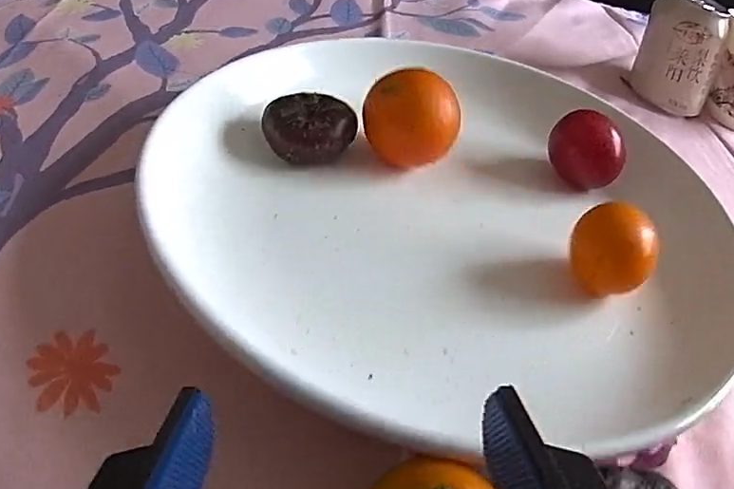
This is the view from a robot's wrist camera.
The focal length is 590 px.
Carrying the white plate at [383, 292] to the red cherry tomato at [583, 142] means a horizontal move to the right in the frame.
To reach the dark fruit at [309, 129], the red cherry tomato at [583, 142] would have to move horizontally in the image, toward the left.
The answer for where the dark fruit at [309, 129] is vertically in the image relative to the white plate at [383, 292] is up.
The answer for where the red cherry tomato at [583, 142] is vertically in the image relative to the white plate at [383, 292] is up.
